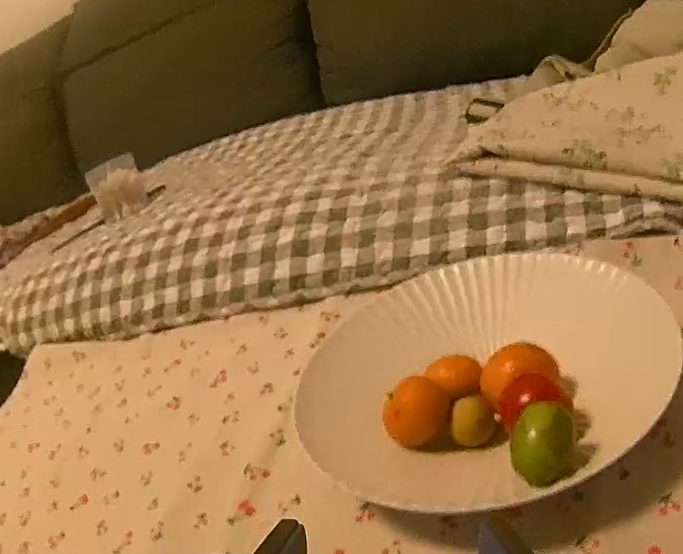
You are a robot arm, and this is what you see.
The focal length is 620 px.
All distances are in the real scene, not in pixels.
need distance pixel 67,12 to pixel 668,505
Just about 159.4 cm.
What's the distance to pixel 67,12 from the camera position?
135.2 cm or so.
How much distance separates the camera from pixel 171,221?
Looks like 66.4 cm.
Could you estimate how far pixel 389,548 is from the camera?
About 28.2 cm.
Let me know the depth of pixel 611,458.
About 23.2 cm from the camera.
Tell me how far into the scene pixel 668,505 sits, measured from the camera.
Around 24.1 cm.
